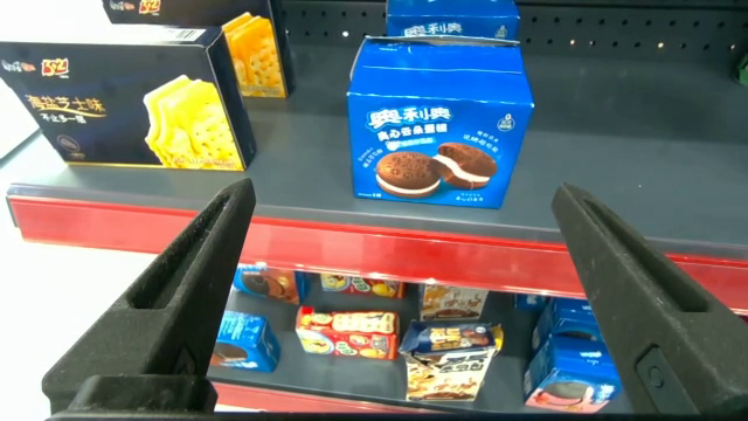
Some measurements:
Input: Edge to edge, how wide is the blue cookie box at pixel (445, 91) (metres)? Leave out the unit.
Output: 0.102
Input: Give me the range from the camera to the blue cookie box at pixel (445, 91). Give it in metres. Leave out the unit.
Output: 0.214
